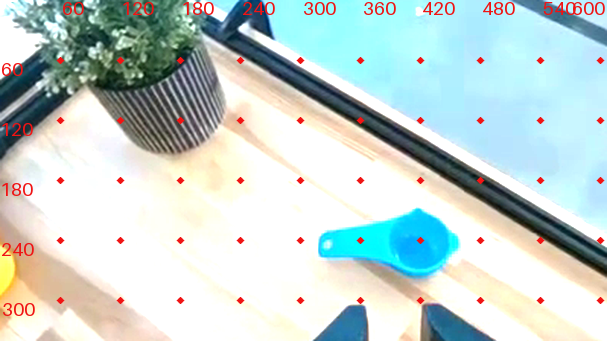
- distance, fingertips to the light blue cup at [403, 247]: 15.8 inches
